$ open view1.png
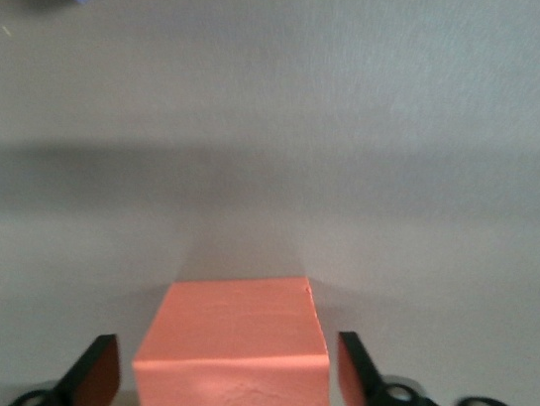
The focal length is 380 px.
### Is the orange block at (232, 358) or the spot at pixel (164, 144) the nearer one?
the orange block at (232, 358)

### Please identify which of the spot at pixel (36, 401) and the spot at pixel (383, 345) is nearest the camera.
the spot at pixel (36, 401)

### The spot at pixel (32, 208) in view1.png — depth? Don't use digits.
one hundred sixty-seven millimetres

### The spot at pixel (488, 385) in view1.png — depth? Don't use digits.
one hundred ninety-two millimetres

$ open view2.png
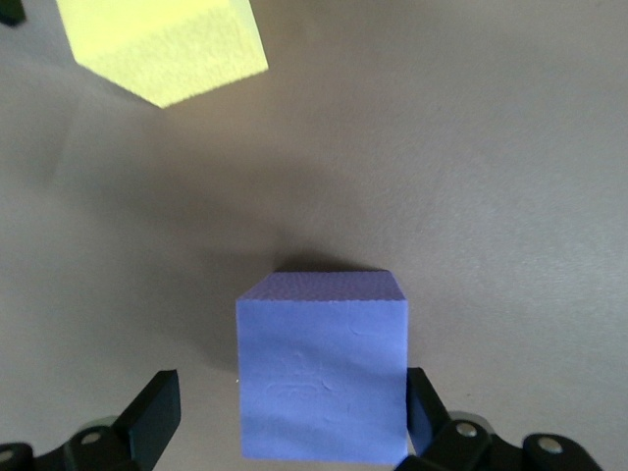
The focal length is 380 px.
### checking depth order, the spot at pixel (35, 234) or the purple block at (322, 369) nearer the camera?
the purple block at (322, 369)

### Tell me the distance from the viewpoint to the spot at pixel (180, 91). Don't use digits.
one hundred eighty-two millimetres

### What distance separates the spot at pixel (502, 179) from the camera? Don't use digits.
one hundred seventy-seven millimetres

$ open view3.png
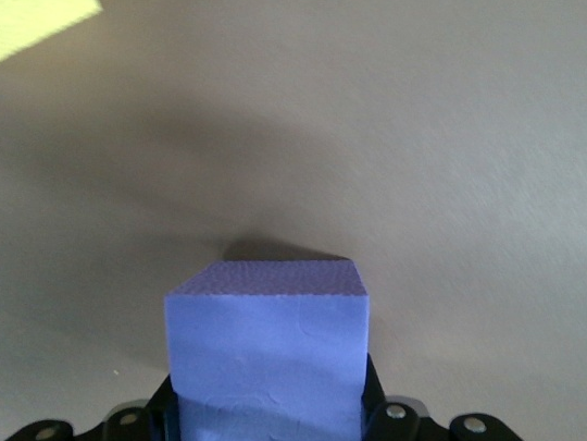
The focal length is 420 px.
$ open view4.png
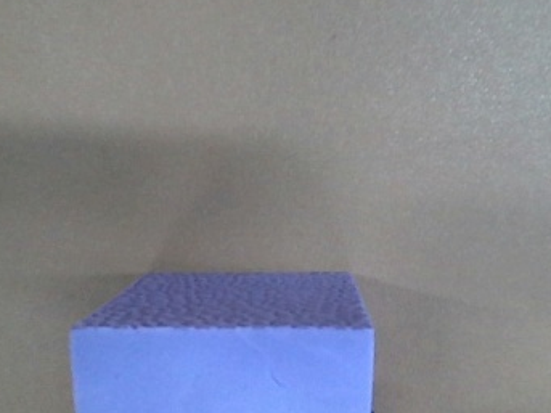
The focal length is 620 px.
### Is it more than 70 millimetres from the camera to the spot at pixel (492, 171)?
yep

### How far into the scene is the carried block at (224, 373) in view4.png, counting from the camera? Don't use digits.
one hundred eighteen millimetres

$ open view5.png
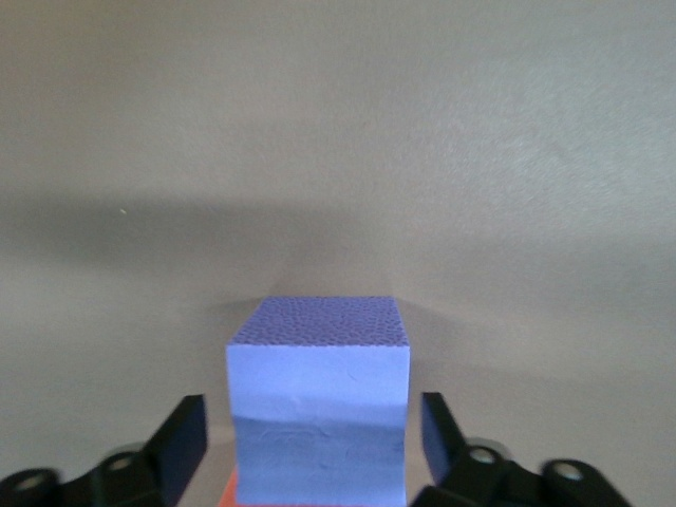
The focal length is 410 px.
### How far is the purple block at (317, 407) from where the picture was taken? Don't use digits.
one hundred thirty-one millimetres

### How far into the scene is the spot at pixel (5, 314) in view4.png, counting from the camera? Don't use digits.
one hundred eighty-two millimetres

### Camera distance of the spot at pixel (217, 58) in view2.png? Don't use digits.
one hundred sixty-three millimetres

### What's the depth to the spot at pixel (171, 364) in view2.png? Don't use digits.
two hundred three millimetres

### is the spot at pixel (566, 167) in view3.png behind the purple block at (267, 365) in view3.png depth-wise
yep

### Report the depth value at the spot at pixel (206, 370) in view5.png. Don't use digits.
one hundred ninety millimetres

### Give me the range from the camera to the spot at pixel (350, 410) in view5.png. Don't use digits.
one hundred thirty-one millimetres

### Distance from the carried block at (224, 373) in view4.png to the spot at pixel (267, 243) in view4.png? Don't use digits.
sixty millimetres

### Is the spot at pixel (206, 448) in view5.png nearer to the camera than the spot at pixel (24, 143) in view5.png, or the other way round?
the spot at pixel (206, 448) in view5.png

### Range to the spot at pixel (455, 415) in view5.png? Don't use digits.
one hundred ninety-five millimetres

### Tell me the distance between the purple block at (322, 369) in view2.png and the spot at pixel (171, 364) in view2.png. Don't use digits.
one hundred nine millimetres

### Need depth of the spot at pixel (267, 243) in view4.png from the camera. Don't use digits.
one hundred seventy-four millimetres

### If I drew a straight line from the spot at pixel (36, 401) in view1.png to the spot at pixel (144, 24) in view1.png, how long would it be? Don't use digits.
one hundred thirty-six millimetres

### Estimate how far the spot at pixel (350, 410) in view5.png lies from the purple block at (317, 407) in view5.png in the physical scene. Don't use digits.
eleven millimetres

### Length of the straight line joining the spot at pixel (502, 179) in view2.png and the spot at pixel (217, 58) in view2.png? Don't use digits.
one hundred forty millimetres

